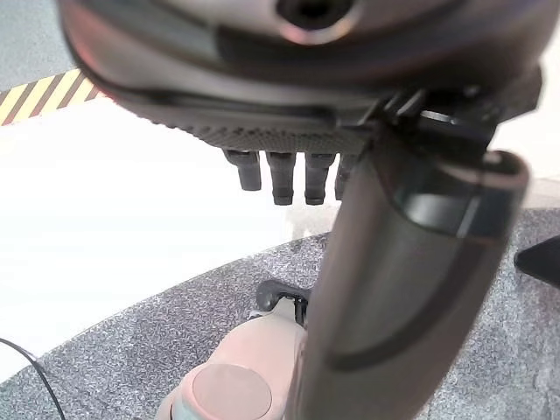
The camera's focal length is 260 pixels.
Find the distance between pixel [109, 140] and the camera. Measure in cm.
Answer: Around 53.8 centimeters.
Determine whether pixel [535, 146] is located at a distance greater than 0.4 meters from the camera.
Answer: Yes.
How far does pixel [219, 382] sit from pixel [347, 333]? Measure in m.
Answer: Around 0.159 meters.
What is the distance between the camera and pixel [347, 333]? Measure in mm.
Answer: Around 66 millimeters.
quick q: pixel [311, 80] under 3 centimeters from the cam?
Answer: No.
